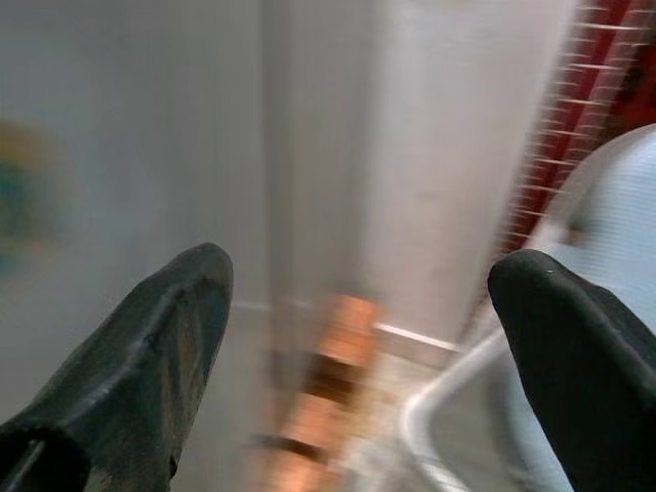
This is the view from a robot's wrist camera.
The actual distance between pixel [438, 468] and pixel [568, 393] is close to 18.0 in.
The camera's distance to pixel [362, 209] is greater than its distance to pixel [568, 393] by 31.7 in.
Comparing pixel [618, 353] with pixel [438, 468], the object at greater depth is pixel [438, 468].
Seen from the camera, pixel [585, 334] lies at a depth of 2.7 in.
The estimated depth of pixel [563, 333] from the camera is 2.9 in.
